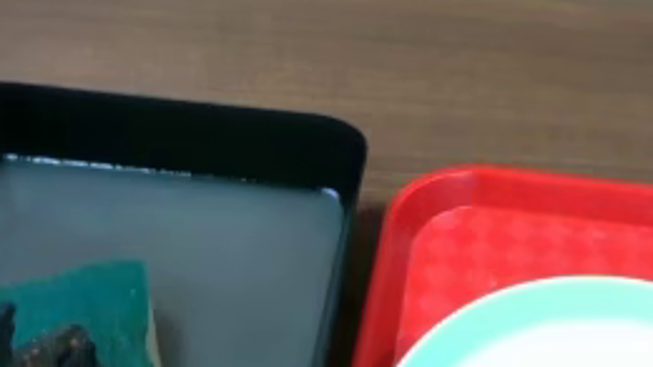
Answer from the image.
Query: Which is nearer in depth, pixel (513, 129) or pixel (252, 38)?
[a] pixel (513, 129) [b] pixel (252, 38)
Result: a
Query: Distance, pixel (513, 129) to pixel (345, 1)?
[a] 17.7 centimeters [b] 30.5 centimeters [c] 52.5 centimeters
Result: a
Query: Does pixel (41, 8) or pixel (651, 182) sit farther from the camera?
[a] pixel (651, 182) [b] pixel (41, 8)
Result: b
